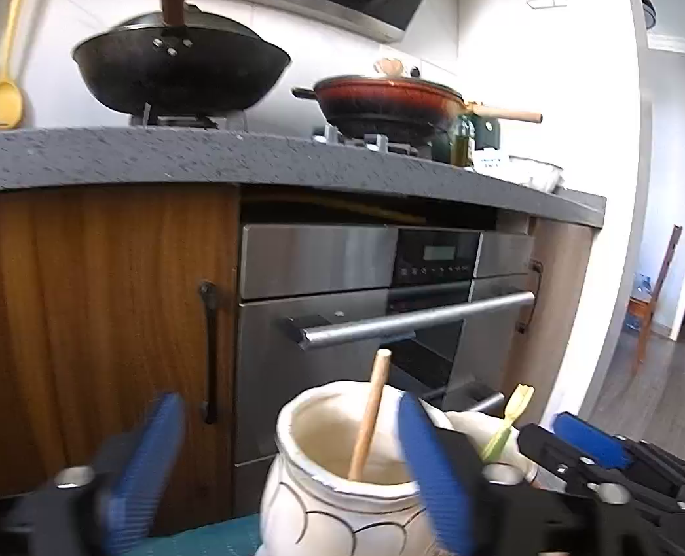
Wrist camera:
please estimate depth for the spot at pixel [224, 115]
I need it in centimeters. Somewhere near 58.4cm.
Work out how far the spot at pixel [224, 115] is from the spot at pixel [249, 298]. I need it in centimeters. Somewhere around 35.3cm.
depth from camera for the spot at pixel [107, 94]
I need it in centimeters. It's roughly 48.0cm from the lens.
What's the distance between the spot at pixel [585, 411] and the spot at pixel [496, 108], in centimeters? Approximately 99.2cm.
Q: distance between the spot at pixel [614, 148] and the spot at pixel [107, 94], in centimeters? About 119.6cm, straight-line.
